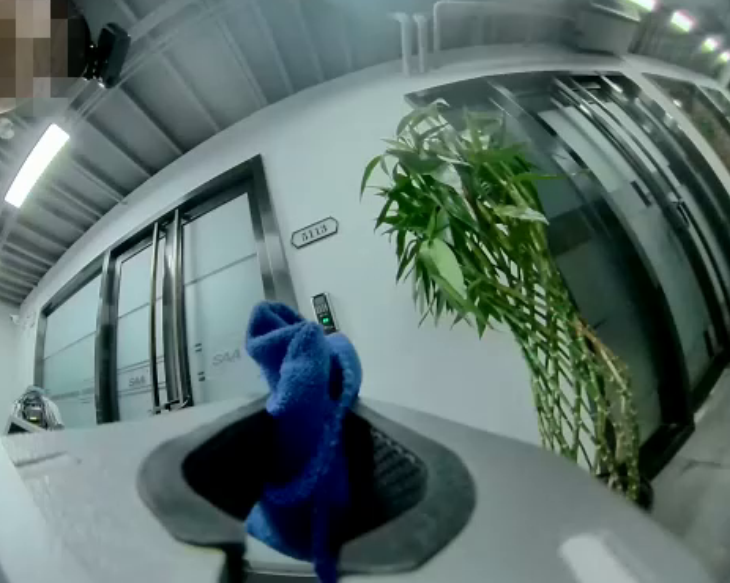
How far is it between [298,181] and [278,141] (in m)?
0.51

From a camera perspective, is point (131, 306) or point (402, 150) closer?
point (402, 150)

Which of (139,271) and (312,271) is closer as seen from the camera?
(312,271)

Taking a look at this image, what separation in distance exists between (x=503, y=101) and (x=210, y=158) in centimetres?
235.1

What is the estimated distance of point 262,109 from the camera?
1663 millimetres

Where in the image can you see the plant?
(499,271)

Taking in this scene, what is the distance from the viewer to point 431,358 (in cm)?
95.5

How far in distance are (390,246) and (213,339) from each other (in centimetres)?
108.0

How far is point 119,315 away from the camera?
1.27 metres

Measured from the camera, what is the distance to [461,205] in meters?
0.56

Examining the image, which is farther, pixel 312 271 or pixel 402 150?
pixel 312 271

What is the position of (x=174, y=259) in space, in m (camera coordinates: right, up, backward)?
(-1.302, 0.216, -1.298)

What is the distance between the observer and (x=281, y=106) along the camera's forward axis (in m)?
1.63

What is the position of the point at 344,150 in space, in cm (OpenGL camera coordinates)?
(-10.0, 87.7, -134.3)

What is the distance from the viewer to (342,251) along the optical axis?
3.749 feet

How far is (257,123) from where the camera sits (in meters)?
1.59

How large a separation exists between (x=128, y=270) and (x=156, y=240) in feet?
1.55

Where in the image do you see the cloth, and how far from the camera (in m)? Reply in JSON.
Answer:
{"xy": [303, 429], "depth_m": 0.080}

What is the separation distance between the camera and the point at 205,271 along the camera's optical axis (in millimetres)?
1290
